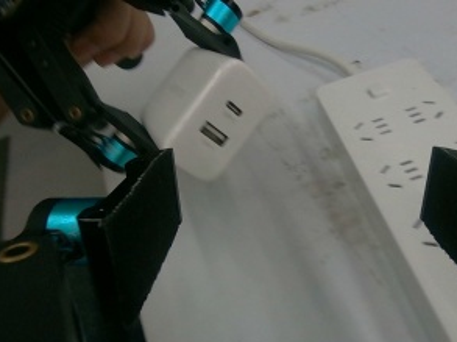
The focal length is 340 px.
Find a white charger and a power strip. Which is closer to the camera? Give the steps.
White charger: at (211, 103), depth ≈ 15.2 cm
Power strip: at (395, 114), depth ≈ 23.7 cm
Compare the depths: 15.2 < 23.7
Answer: white charger
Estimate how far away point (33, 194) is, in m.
1.25
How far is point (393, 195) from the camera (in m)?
0.20
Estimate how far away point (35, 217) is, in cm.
8.1
